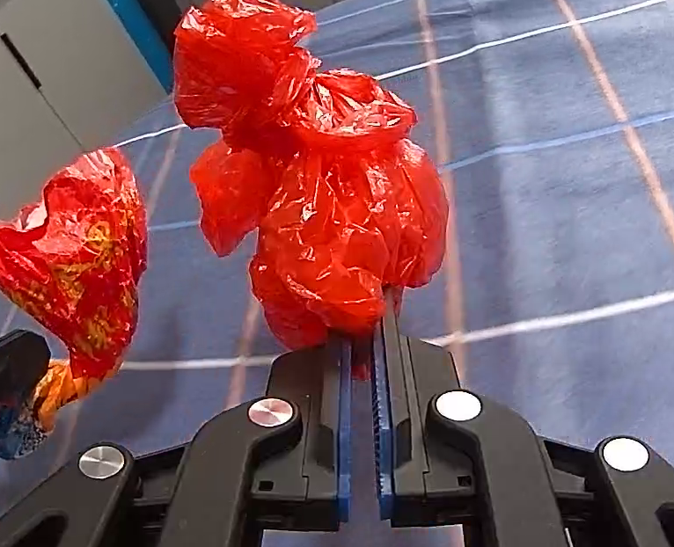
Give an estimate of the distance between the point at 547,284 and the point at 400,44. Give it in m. Approx. 0.209 meters.
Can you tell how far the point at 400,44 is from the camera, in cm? Approx. 32.8 centimeters.
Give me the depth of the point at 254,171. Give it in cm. Approx. 12.0 centimeters.
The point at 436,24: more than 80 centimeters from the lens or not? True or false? False.
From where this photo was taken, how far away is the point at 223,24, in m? Approx. 0.114 meters.
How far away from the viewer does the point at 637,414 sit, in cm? Approx. 14.8 centimeters.
